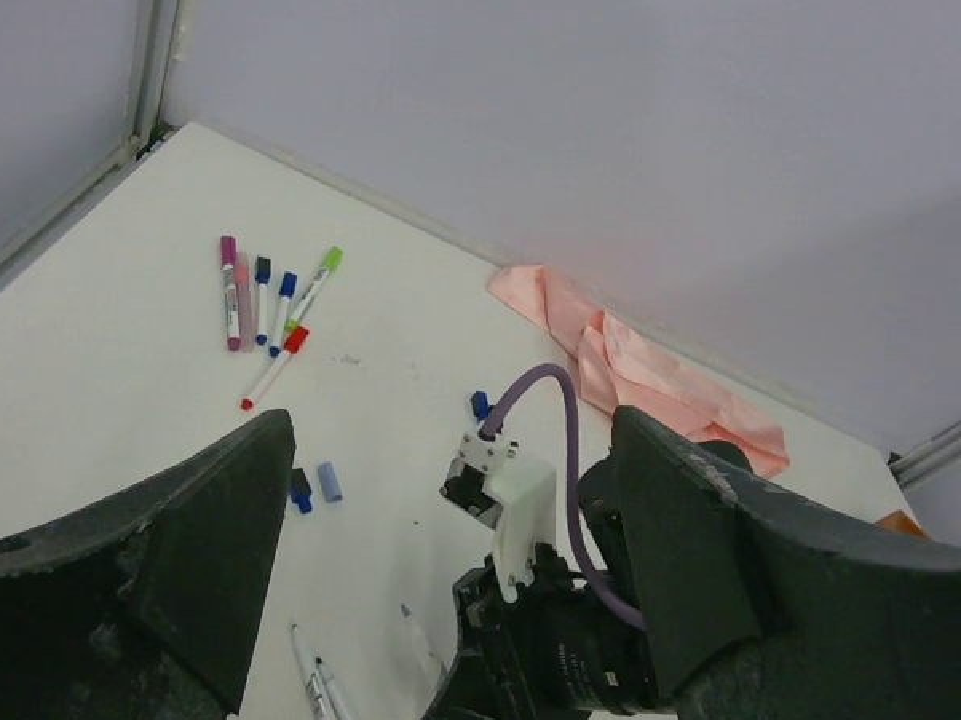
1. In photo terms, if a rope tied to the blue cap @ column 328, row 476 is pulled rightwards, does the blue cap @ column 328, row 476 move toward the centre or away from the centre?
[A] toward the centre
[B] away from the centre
[A]
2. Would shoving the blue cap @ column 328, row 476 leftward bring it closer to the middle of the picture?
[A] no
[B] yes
[A]
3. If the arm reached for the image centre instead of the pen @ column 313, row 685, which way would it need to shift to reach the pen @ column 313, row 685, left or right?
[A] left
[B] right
[A]
